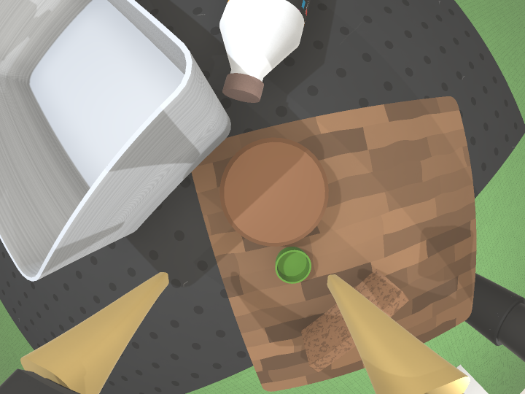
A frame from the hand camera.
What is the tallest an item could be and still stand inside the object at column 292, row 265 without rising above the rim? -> 1.2 cm
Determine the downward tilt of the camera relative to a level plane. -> 85°
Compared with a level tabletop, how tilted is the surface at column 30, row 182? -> 90°
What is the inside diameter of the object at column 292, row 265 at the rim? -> 2.9 cm
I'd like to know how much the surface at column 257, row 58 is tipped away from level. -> 37°
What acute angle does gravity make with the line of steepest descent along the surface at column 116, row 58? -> 90°
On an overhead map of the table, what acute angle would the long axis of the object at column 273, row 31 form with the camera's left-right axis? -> 76°
